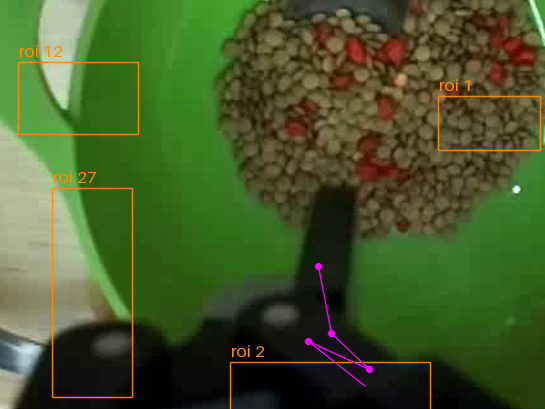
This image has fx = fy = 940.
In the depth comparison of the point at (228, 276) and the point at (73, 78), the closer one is the point at (73, 78).
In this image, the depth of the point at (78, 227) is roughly 0.25 meters.
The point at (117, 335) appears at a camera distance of 0.11 meters.
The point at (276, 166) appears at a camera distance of 0.33 meters.
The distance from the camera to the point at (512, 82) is 0.32 meters.
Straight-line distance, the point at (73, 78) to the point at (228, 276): 0.09 meters.
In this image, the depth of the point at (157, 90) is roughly 0.30 meters.
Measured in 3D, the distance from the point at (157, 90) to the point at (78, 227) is 0.06 meters.
